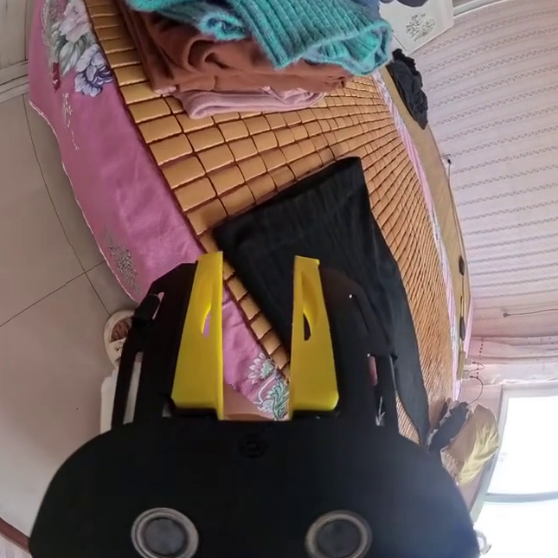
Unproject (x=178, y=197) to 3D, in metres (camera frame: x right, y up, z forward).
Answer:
(-0.087, 0.069, 0.192)

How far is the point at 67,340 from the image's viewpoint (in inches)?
18.47

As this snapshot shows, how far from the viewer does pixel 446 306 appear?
940 millimetres

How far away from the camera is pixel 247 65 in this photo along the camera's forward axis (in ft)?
0.466

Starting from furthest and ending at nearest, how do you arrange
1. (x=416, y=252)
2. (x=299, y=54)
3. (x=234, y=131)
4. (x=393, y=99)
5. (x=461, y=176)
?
(x=461, y=176) → (x=393, y=99) → (x=416, y=252) → (x=234, y=131) → (x=299, y=54)

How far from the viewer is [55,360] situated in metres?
0.441

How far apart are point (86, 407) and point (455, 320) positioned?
1611 millimetres

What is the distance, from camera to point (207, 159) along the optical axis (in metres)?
0.209

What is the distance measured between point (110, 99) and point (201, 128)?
3.81 inches

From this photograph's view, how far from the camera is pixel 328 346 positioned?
3.11 inches

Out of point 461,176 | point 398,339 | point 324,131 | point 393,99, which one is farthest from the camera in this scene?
point 461,176

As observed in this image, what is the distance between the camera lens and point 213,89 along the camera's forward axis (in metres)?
0.186

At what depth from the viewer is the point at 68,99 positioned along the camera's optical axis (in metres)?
0.143

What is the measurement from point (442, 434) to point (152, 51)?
1.348 meters

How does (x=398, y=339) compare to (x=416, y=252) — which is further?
(x=416, y=252)

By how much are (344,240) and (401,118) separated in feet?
2.817

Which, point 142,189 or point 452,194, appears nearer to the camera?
point 142,189

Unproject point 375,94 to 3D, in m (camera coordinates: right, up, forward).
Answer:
(0.316, 0.566, 0.596)

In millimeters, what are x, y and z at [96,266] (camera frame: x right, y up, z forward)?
(-480, 24, 532)

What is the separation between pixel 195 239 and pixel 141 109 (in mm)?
134

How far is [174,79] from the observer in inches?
5.45

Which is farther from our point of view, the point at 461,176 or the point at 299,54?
the point at 461,176

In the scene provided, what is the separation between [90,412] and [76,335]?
0.221 meters
